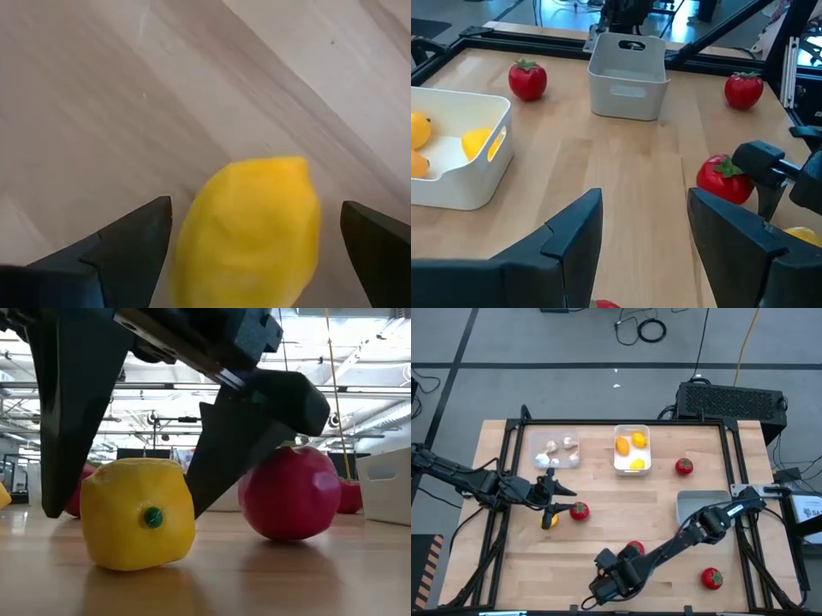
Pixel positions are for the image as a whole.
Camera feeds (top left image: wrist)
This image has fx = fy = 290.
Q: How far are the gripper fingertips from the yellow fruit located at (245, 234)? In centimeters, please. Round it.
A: 3 centimeters
